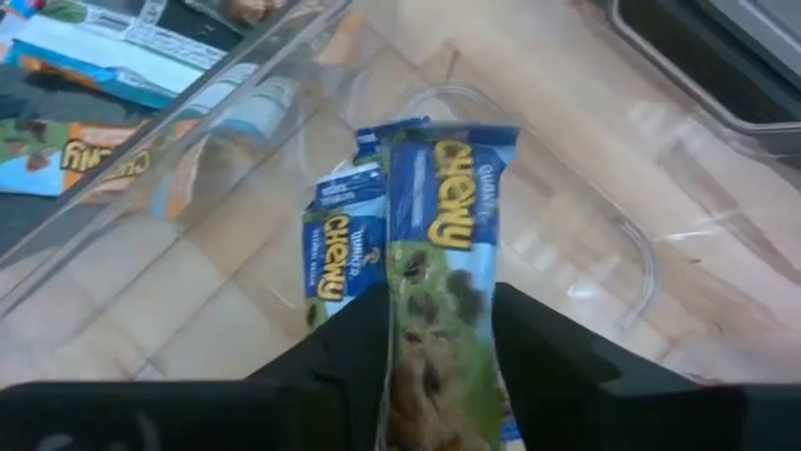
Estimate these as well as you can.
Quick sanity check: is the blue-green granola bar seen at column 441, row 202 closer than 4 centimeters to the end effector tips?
Yes.
